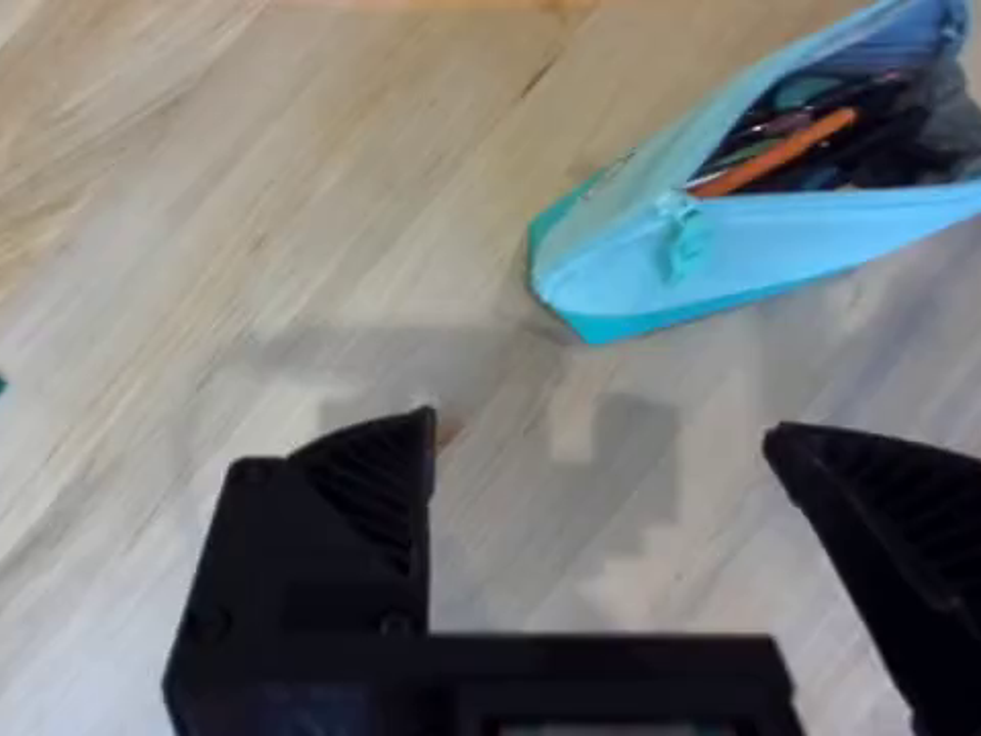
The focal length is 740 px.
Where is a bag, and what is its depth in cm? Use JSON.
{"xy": [652, 256], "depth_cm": 33.6}
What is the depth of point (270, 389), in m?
0.394
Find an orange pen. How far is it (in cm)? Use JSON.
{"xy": [749, 172], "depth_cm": 36.7}
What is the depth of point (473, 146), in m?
0.408
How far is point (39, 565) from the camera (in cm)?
38.4
